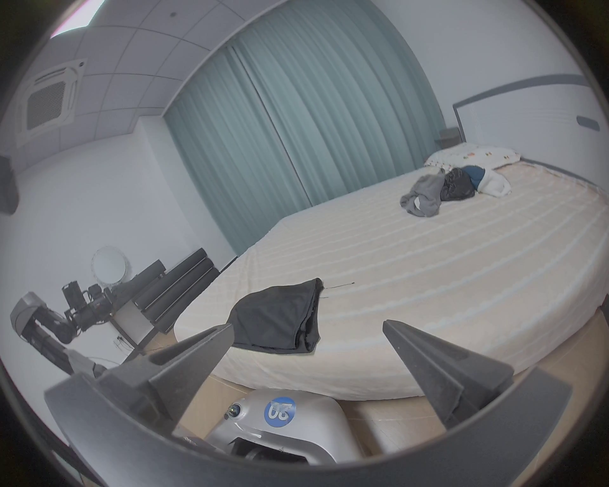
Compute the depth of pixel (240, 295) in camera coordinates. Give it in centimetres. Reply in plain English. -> I'd estimate 63 cm.
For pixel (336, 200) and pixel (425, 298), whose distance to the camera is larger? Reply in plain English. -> Pixel (336, 200) is the farther one.
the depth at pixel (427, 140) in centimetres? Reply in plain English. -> 127 cm or so.
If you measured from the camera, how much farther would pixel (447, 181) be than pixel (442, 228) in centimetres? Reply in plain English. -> Pixel (447, 181) sits 11 cm further back.
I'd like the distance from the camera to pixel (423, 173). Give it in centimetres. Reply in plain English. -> About 99 cm from the camera.
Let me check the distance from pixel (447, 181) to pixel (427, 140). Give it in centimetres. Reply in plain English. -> I get 128 cm.
